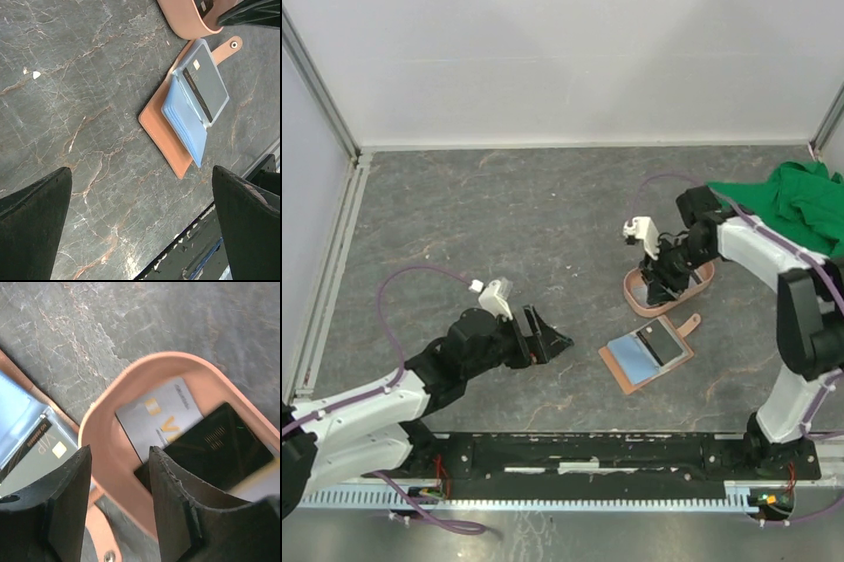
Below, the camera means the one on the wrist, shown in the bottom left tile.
Relative to the end effector, the grey card at 36,457 falls on the left.
The side offset from the fingertips to the pink oval tray at 110,433 works out to 0.3 inches left.
The pink oval tray at 110,433 sits 7.5 inches from the camera.
The gripper's remaining advance to be level with the grey card at 36,457 is 0.9 inches.
